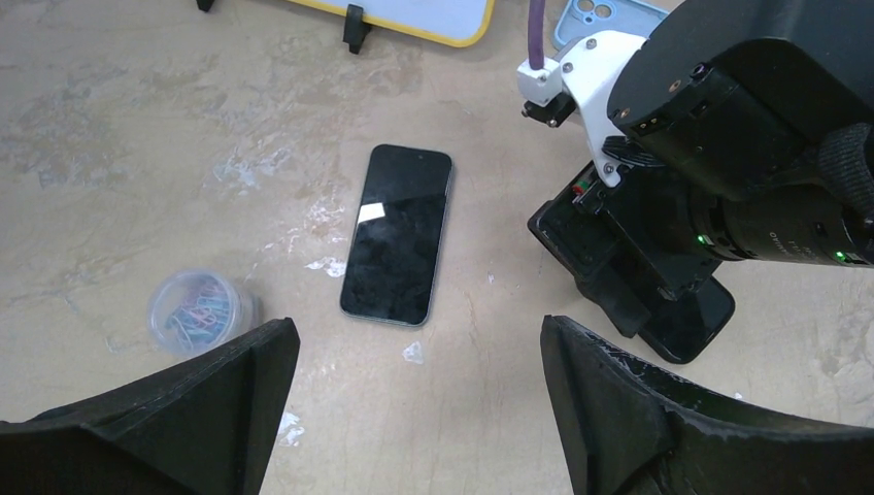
**Give the horizontal offset in the image from the fingertips to the bare phone.**
2.6 cm to the left

**Is the light blue case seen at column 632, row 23 further left than the gripper is?**
no

**How far in front of the tool tip does the bare phone sit along the tool axis, ignoring sideways offset?**
approx. 18.7 cm

**How far must the end effector move forward until its tips are level with the light blue case?**
approx. 35.7 cm

